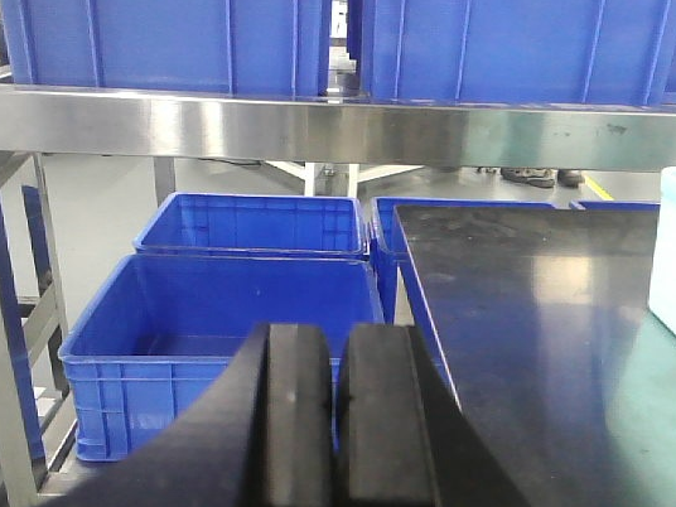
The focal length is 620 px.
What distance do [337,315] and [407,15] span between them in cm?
62.2

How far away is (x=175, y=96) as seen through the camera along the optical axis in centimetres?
59.3

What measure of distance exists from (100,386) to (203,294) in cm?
31.0

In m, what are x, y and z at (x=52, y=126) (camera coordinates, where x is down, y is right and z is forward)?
(-0.124, -0.279, 0.595)

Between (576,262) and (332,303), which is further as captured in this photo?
(332,303)

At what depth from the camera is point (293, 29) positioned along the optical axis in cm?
60.6

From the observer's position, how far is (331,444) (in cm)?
9.2

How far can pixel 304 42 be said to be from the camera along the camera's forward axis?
0.612m

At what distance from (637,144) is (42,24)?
60.2 centimetres

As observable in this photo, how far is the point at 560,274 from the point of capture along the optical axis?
50.3cm

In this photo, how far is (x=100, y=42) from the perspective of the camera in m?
0.608

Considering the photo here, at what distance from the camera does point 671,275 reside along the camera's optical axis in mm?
417

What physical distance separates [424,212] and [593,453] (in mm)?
342

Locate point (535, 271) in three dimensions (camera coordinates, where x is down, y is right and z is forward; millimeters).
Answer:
(14, 157, 504)

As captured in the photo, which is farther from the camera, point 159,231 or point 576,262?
point 159,231

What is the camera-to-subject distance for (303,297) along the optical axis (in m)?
1.111

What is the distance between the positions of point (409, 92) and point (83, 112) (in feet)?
1.078

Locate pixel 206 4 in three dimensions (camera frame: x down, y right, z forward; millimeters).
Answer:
(-244, -129, 597)

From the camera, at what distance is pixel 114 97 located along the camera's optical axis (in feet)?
1.917

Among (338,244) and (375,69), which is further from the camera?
(338,244)

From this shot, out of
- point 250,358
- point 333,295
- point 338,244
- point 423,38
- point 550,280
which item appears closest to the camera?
point 250,358

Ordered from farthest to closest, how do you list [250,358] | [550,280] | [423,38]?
[423,38]
[550,280]
[250,358]

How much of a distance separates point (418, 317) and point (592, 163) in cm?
29.0
